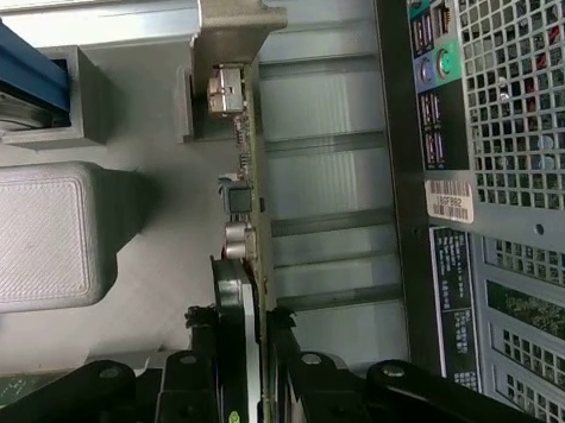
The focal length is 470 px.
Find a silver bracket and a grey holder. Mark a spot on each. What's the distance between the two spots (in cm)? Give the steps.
Silver bracket: pixel (238, 23), depth ≈ 11.4 cm
Grey holder: pixel (43, 228), depth ≈ 8.9 cm
Difference across the image ≈ 6.1 cm
Depth difference = 11.4 − 8.9 = 2.5 cm
Straight-line distance = √(difference across the image² + depth difference²) = √(6.1² + 2.5²) = 6.6 cm
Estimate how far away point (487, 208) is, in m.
0.178
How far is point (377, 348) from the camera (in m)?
0.240
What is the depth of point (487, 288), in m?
0.216
